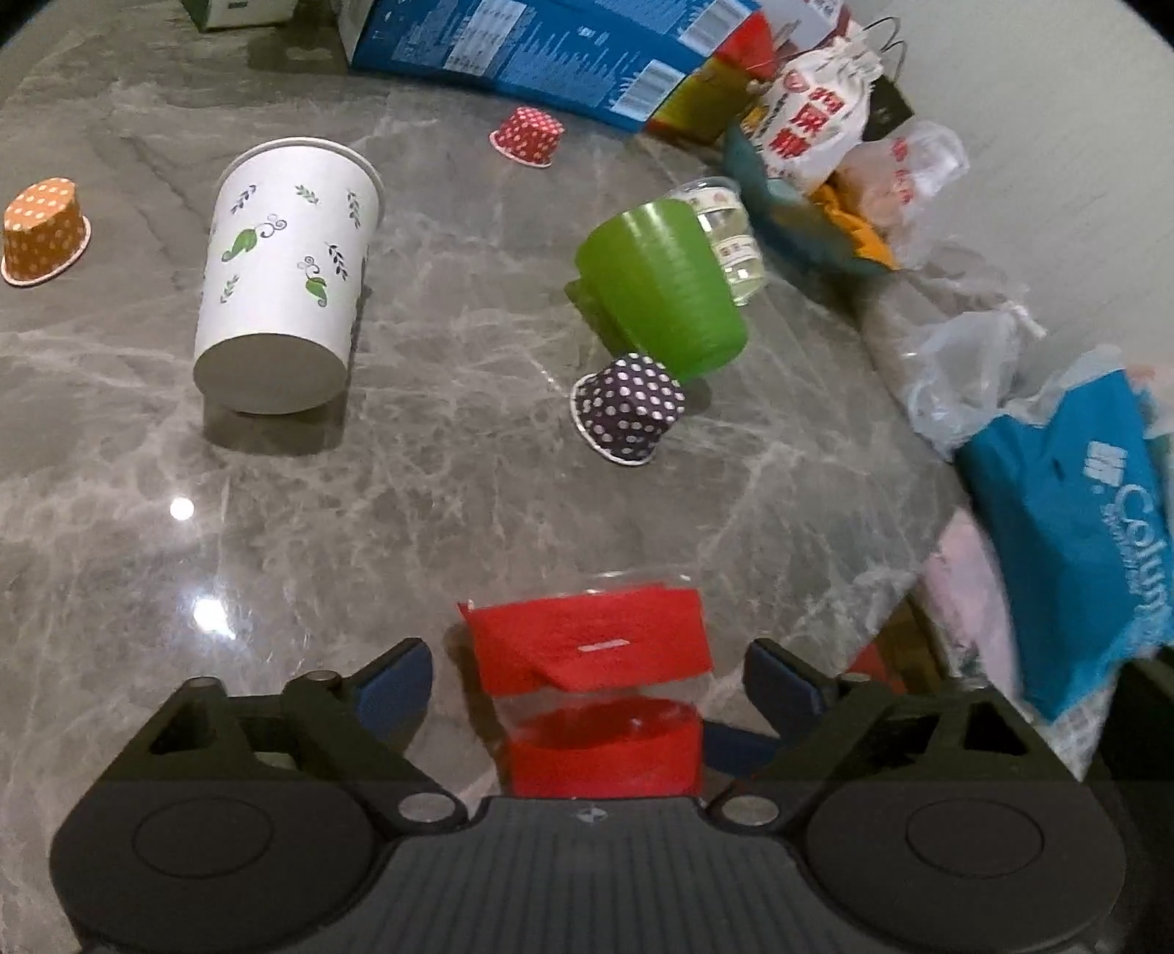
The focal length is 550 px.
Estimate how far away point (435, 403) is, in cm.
20.7
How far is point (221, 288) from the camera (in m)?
0.12
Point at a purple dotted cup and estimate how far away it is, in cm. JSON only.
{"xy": [628, 410], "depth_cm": 22.6}
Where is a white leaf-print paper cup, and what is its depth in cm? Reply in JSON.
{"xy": [282, 275], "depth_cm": 12.9}
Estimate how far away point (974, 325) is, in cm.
48.7
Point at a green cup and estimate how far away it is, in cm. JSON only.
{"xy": [664, 290], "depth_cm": 24.1}
